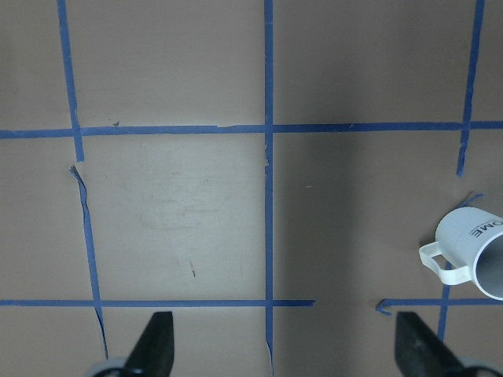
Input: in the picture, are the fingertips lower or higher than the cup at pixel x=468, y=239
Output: lower
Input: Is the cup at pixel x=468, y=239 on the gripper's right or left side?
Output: right
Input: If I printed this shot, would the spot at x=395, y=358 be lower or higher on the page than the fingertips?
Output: lower
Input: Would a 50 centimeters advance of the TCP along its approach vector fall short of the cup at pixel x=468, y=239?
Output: no
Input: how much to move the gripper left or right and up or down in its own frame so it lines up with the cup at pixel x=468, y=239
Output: 22.9 centimeters to the right; 2.5 centimeters down
